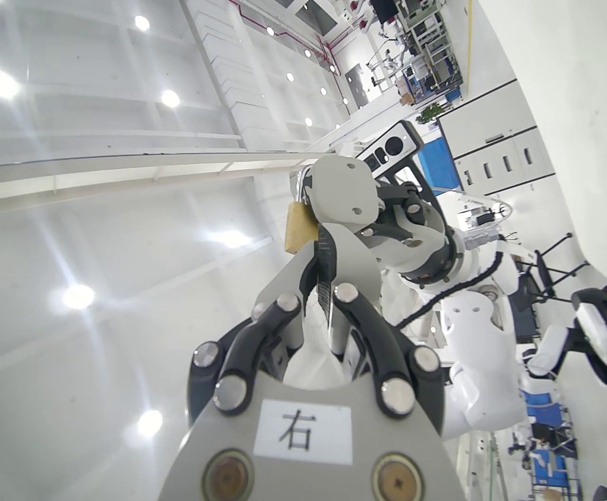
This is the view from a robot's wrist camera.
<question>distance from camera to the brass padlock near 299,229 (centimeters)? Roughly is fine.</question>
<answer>I'd say 15 cm.</answer>
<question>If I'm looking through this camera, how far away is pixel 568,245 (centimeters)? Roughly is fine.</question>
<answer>Approximately 216 cm.</answer>
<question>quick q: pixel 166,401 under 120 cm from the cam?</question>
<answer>No</answer>
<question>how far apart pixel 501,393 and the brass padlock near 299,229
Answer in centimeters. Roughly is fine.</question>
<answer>44 cm or so.</answer>
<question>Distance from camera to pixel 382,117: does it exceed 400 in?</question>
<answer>No</answer>
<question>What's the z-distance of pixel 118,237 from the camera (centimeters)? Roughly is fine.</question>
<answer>Approximately 228 cm.</answer>
